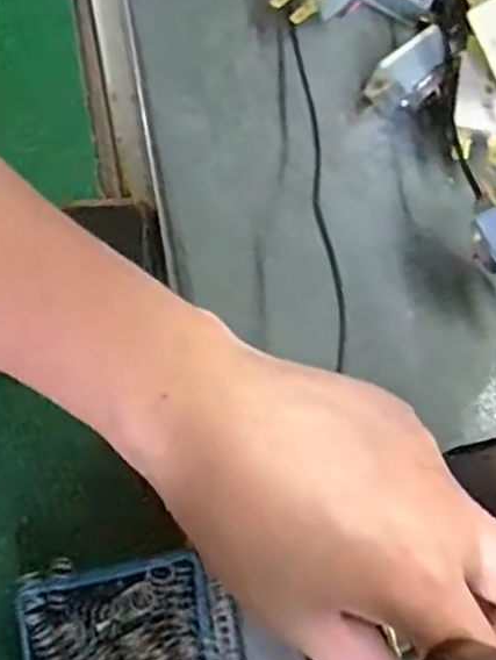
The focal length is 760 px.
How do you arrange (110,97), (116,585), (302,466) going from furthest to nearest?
(110,97) > (116,585) > (302,466)

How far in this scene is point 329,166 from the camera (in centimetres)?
34.5

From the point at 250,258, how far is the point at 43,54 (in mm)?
174

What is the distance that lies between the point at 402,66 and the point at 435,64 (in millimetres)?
17

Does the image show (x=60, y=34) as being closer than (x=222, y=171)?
No

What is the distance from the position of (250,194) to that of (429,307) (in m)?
0.094

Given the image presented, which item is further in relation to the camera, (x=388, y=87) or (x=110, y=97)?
(x=110, y=97)

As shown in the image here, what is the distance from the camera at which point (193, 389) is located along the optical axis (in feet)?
0.725

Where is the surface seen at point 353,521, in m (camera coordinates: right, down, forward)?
(0.029, 0.052, 0.216)

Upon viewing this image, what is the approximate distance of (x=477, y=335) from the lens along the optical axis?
338 millimetres

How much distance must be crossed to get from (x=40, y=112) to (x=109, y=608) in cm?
25.3

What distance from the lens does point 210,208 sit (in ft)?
1.109

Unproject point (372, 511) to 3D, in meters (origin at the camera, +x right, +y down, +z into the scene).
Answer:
(0.035, 0.050, 0.219)

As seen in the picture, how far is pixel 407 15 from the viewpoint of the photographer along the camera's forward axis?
0.360 meters

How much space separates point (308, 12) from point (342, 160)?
7.1cm

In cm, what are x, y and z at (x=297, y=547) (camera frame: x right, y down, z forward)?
(1.4, 6.0, 22.0)

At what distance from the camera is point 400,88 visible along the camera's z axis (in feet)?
1.099

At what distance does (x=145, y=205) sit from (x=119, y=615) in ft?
0.575

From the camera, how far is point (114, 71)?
378 millimetres

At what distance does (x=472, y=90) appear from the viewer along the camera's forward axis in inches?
13.05

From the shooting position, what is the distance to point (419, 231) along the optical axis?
0.347 metres

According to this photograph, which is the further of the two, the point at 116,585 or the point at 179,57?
the point at 179,57

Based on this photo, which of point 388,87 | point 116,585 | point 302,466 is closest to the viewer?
point 302,466
